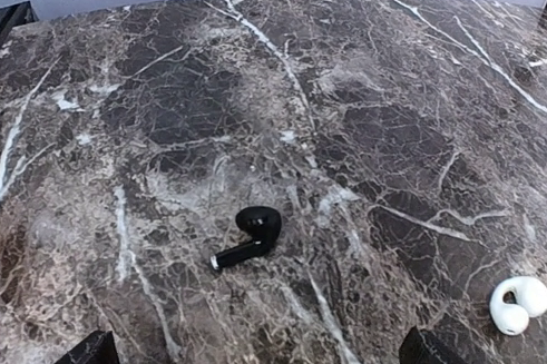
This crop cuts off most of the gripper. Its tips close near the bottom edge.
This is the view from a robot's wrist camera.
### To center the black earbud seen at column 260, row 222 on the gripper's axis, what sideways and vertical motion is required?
The offset is 0.000 metres right and 0.005 metres up.

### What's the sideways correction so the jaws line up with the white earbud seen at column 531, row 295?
About 0.110 metres right, I think.

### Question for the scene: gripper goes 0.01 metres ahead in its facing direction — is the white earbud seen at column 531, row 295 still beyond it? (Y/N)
Y.

